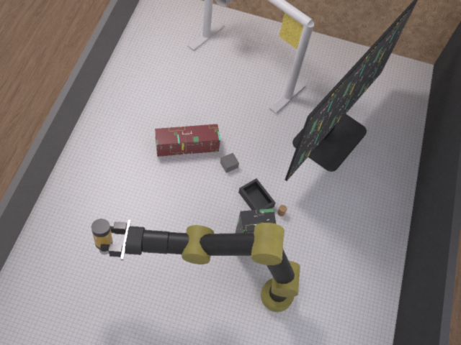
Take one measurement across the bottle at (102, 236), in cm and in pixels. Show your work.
Actual size ≈ 4.0 cm
Edges: (94, 238), (111, 234)
Size in pixels = sqrt((111 - 94)^2 + (238 - 234)^2) = 17 px
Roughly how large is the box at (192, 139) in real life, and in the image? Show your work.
Actual size ≈ 19.4 cm
Edges: (155, 142), (219, 137)
Size in pixels = sqrt((219 - 155)^2 + (142 - 137)^2) = 64 px
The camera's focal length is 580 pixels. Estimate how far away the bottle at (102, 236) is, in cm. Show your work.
Depth = focal length * actual size / size in pixels = 580 * 4.0 / 17 = 136.5 cm
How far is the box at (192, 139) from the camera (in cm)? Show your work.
Depth = focal length * actual size / size in pixels = 580 * 19.4 / 64 = 175.8 cm
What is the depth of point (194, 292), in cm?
161.3
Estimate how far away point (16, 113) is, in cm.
264.8
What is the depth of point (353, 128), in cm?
191.3
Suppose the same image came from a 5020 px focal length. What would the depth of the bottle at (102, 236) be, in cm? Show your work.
Depth = focal length * actual size / size in pixels = 5020 * 4.0 / 17 = 1181.2 cm
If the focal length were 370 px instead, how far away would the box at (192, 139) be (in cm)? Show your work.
Depth = focal length * actual size / size in pixels = 370 * 19.4 / 64 = 112.2 cm
